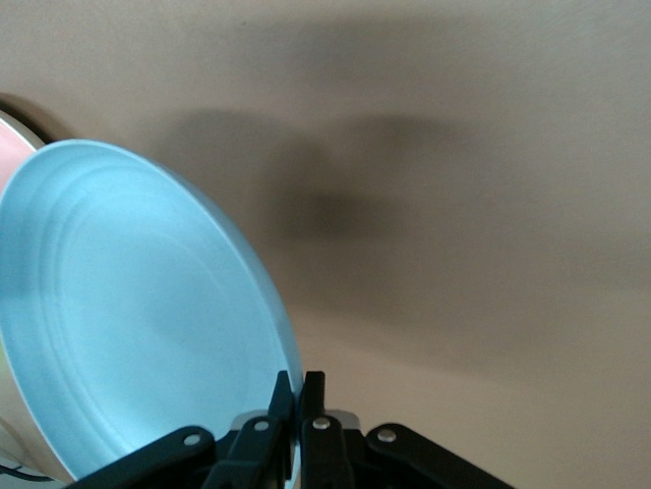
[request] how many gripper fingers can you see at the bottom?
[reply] there are two gripper fingers.
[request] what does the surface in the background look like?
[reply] it's a plain beige surface with soft shadows on it.
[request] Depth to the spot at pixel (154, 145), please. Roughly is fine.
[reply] around 311 mm
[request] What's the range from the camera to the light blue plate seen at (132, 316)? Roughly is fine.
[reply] around 181 mm
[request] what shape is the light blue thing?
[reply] round, like a shallow dish
